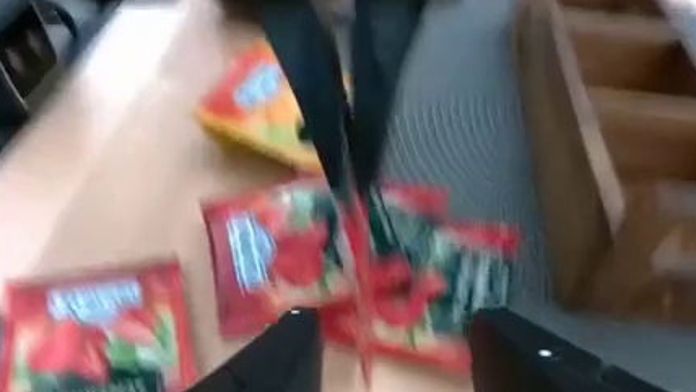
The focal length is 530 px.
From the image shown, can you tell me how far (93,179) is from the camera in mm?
256

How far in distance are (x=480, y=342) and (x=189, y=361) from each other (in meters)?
0.126

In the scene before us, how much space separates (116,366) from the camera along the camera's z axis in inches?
7.25

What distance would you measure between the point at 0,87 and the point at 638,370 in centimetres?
30.7

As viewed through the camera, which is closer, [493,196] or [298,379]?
[298,379]

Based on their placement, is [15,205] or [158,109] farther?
[158,109]

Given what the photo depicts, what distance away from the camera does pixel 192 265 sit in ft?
0.730

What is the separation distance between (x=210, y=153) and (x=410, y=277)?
0.126 meters

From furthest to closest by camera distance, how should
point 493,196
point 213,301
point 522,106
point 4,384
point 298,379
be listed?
point 522,106 → point 493,196 → point 213,301 → point 4,384 → point 298,379

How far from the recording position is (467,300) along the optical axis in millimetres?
205

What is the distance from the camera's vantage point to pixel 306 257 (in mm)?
215

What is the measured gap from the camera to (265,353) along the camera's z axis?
0.079 metres

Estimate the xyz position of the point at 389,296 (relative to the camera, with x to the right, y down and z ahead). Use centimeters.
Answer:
(1.6, 3.9, 20.4)

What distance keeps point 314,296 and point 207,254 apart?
5.3 centimetres

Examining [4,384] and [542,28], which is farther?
[542,28]

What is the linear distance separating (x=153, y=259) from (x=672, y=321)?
0.705 ft

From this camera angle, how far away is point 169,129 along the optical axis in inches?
11.24

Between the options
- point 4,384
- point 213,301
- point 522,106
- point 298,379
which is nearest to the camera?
point 298,379

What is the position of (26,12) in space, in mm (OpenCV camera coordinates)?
(-160, -91, 270)

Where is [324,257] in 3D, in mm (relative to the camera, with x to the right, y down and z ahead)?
(-9, 25, 215)

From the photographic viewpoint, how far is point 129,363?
7.31 inches

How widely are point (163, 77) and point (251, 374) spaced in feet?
0.926

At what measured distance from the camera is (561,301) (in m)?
0.218
